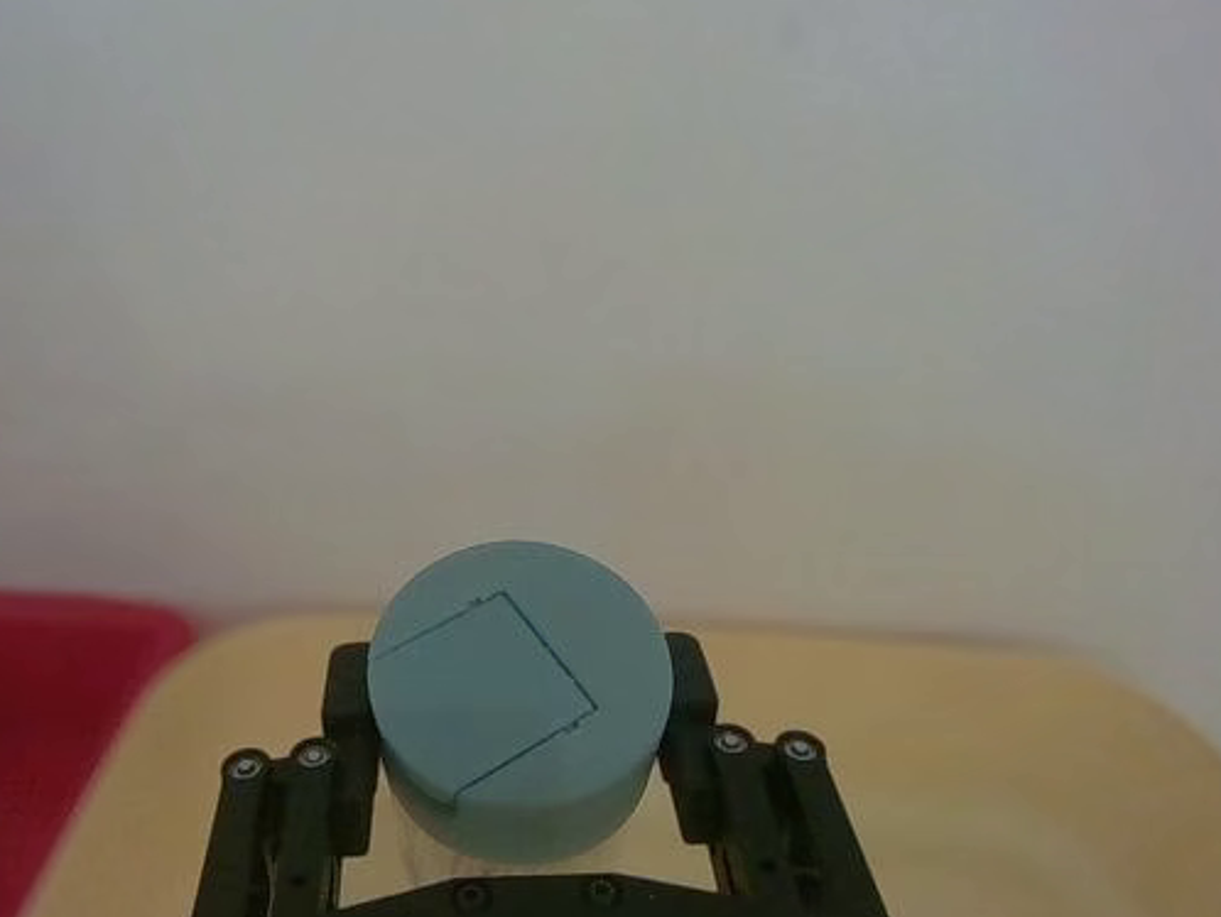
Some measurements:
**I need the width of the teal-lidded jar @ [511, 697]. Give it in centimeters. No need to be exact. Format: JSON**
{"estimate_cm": 5}

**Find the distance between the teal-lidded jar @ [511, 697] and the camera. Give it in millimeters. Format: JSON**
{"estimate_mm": 157}

